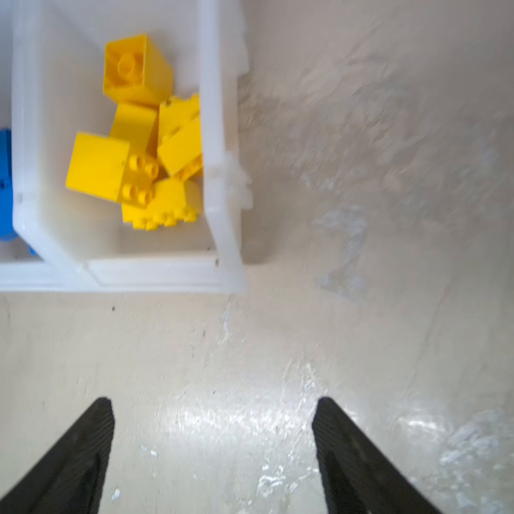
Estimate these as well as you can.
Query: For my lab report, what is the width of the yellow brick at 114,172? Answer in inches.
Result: about 1.3 in
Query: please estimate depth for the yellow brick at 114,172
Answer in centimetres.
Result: about 16.8 cm
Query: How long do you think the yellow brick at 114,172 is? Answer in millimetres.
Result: about 50 mm
